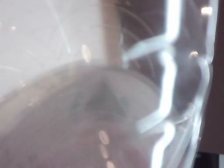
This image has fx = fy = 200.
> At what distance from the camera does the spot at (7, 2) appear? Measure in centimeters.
~19.6 centimeters
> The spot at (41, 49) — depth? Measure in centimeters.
~34.2 centimeters
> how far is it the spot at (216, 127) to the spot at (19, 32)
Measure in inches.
~17.1 inches
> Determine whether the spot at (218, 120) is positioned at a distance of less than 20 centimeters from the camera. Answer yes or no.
No
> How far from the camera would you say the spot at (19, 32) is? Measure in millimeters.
~300 millimeters
